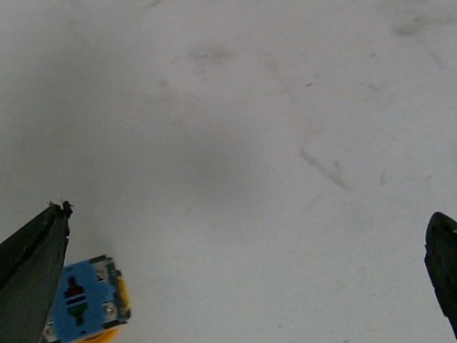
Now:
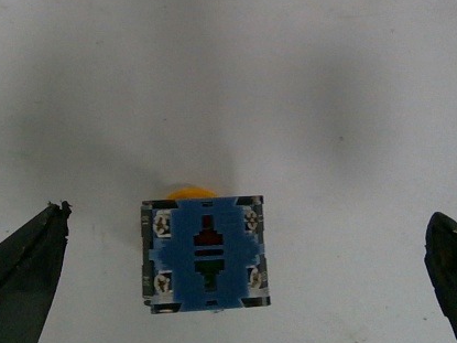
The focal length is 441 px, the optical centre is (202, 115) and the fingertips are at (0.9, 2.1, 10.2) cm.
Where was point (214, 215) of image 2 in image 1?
[76, 275]
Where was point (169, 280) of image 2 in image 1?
[52, 327]
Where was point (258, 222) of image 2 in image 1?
[110, 270]
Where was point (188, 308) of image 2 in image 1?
[67, 340]
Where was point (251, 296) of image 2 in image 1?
[108, 321]
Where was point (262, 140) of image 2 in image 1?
[133, 222]
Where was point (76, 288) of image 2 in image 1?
out of view
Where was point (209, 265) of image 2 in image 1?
[77, 308]
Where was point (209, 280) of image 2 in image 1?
[78, 318]
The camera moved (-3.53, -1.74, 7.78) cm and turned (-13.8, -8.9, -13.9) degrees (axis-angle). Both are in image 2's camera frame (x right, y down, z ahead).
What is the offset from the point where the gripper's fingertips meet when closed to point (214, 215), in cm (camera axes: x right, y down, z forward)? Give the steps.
Match in image 1: (76, 275)
Lens distortion: small
Corrected for the turn = (76, 275) rotated by (13.8, 8.9, 13.9) degrees = (132, 136)
Disparity in x = 132 - 214 = -82 px
Pixels from centre = 132 - 202 = -70 px
Depth = (focal length · move right - pixels from centre · move ahead) / disparity = (441 · (-3.53) - (-70) · 7.78) / (-82) = (-1556.73 - (-544.6)) / (-82) = -1012.13 / (-82) = 12.3 cm
Right of the camera = (x - centre x) · depth / focal length = (214 - 202) · 12.3 / 441 = 0.3 cm
Down from the camera = (y - centre y) · depth / focal length = (215 - 115) · 12.3 / 441 = 2.8 cm
From the fingertips = (right, down, depth) - fingertips = (0.3, 2.8, 12.3) - (0.9, 2.1, 10.2) = (-0.6, 0.7, 2.1) cm
Between the fingers? no
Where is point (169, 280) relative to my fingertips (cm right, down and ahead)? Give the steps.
Match in image 1: (52, 327)
Lens distortion: small
Corrected for the turn = (52, 327) rotated by (13.8, 8.9, 13.9) degrees = (104, 174)
Disparity in y = 174 - 280 = -106 px
Pixels from centre = 174 - 115 = 59 px
Depth = (focal length · move down - pixels from centre · move ahead) / disparity = (441 · (-1.74) - 59 · 7.78) / (-106) = (-767.34 - 459.02) / (-106) = -1226.36 / (-106) = 11.6 cm
Right of the camera = (x - centre x) · depth / focal length = (169 - 202) · 11.6 / 441 = -0.9 cm
Down from the camera = (y - centre y) · depth / focal length = (280 - 115) · 11.6 / 441 = 4.3 cm
From the fingertips = (right, down, depth) - fingertips = (-0.9, 4.3, 11.6) - (0.9, 2.1, 10.2) = (-1.8, 2.2, 1.4) cm
Between the fingers? no
